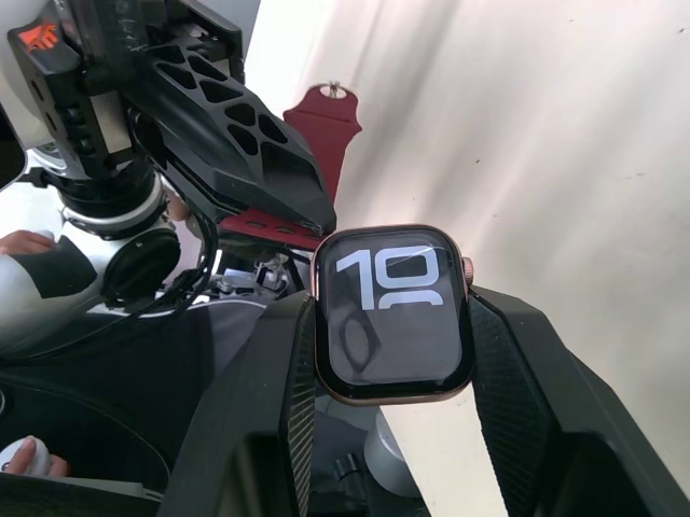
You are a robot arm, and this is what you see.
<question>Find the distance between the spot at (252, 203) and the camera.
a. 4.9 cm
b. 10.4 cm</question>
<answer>b</answer>
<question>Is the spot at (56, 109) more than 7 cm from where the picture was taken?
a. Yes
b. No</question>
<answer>a</answer>
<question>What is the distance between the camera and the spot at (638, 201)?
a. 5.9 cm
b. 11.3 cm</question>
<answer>b</answer>
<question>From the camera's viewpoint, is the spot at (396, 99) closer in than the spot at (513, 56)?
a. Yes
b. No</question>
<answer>b</answer>
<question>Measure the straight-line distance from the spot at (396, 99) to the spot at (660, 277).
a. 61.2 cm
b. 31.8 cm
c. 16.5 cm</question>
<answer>c</answer>
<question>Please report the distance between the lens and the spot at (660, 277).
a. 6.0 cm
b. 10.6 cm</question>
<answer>b</answer>
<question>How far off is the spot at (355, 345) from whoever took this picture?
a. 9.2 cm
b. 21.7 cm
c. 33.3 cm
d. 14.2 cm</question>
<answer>a</answer>
